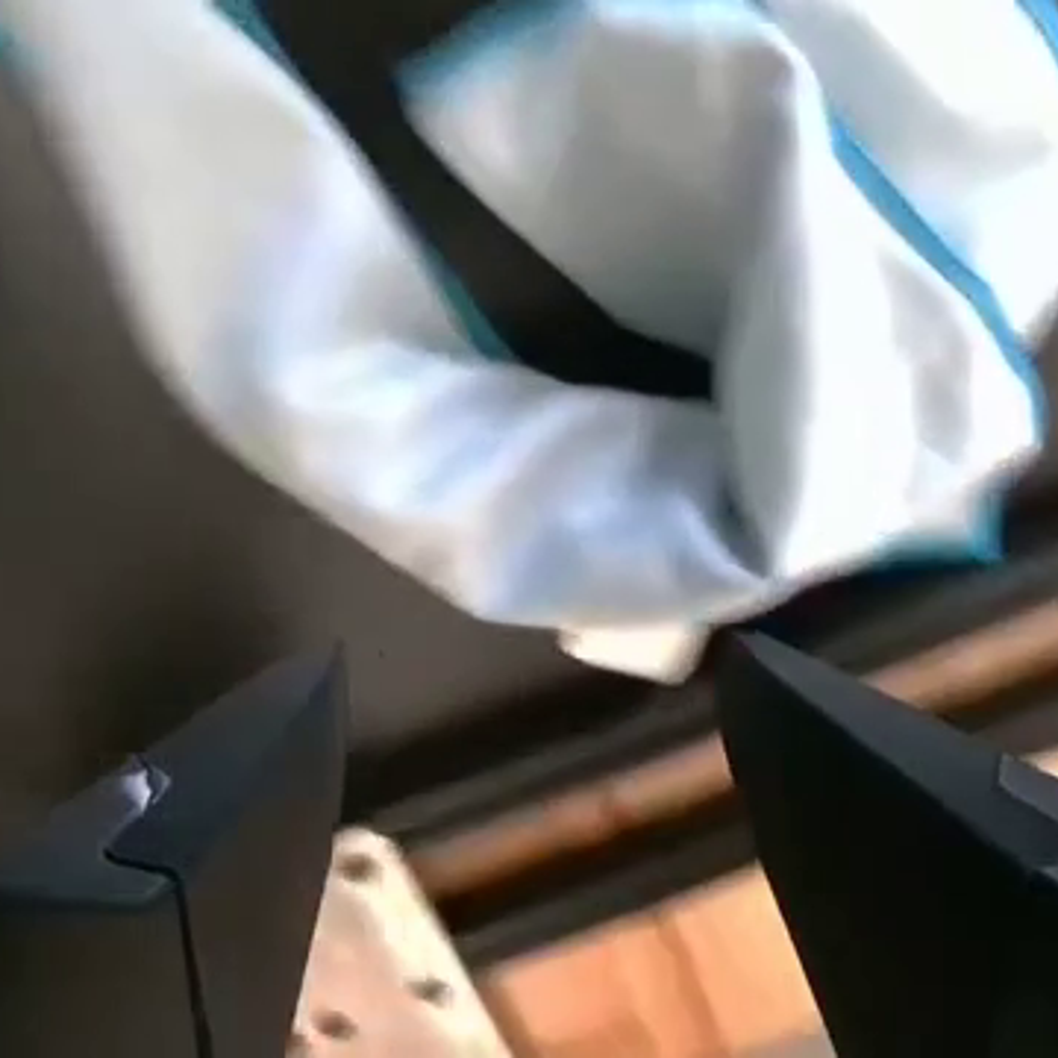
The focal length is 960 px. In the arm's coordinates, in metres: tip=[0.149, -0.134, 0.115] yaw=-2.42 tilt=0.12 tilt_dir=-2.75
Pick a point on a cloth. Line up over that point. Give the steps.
Cloth: pixel (709, 324)
Going straight down, the gripper lands at: (468, 441)
Offset right in the picture ~ 0.054 m
Offset up in the picture ~ 0.019 m
Picture right, in the arm's axes = (cos(yaw), sin(yaw)) = (cos(-2.42), sin(-2.42)) = (-0.751, -0.661)
Picture up, in the arm's axes = (-sin(yaw), cos(yaw)) = (0.661, -0.751)
Move = offset right * picture right + offset up * picture up = 0.054 * (-0.751, -0.661) + 0.019 * (0.661, -0.751) = (-0.028, -0.050) m
New position = tip + move = (0.149, -0.134) + (-0.028, -0.050) = (0.121, -0.184) m
Distance to move = sqrt((-0.028)**2 + (-0.050)**2) = 0.057 m
Already lined up (within 0.02 m)? 0.057 >= 0.02, so no
